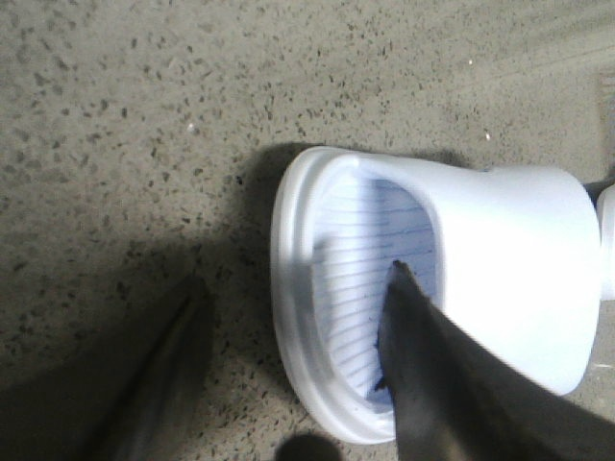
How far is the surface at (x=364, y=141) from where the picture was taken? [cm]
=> Somewhere near 18.8 cm.
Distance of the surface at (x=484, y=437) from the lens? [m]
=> Somewhere near 0.072 m.
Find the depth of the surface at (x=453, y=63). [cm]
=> The depth is 23.9 cm.
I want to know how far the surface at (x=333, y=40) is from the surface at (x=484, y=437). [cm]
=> Around 14.7 cm.
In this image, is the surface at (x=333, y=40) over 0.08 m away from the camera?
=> yes
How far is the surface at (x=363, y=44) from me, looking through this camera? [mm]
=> About 192 mm from the camera.
